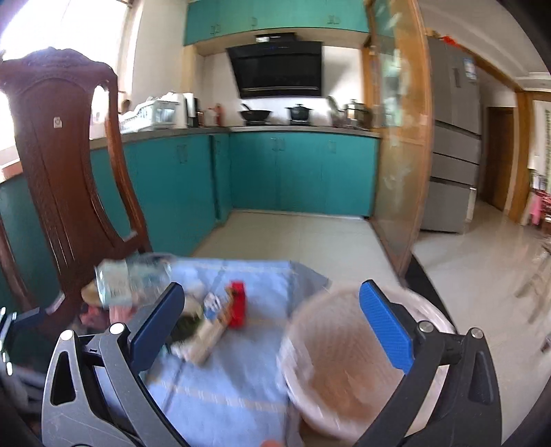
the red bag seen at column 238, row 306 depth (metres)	0.34
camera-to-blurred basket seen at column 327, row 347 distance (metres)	0.35
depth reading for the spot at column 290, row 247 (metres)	1.42
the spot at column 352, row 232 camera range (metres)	1.60
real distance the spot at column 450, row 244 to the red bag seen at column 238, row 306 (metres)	1.90
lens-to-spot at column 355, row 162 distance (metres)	1.62
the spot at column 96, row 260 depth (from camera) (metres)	0.33
